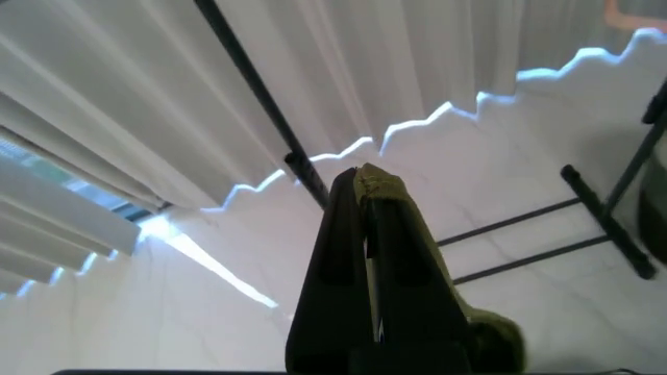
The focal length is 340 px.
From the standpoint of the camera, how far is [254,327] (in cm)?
126.0

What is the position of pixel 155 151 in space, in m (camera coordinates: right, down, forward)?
(-0.689, -0.149, 1.315)

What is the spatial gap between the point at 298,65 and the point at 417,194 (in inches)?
25.91

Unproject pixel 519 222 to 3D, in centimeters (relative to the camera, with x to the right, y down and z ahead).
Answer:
(63.3, 11.1, 113.8)

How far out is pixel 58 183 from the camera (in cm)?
142.3

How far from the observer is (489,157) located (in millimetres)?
1311

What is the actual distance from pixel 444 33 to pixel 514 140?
493 mm

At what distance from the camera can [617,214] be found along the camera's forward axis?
1.04 m

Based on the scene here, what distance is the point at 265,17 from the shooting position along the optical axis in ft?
3.36

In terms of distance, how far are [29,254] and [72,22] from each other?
113.9cm

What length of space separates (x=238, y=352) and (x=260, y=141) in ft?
2.65

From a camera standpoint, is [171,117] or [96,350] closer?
[171,117]

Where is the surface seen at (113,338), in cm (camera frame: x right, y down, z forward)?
(-94.8, 64.3, 144.9)

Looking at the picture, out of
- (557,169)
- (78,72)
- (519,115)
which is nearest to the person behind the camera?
(78,72)

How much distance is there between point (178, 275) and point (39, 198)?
631 mm

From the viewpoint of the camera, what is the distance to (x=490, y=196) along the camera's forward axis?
122.8 centimetres

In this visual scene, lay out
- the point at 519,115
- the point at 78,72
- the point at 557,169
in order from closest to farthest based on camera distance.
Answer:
the point at 78,72 → the point at 557,169 → the point at 519,115

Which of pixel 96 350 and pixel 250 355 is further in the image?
pixel 96 350

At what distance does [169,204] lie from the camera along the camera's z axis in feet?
5.73

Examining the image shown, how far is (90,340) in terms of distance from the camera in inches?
58.20

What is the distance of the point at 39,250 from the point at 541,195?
211.1 centimetres

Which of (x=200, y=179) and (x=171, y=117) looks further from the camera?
(x=200, y=179)

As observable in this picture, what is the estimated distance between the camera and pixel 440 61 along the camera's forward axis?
4.210 feet
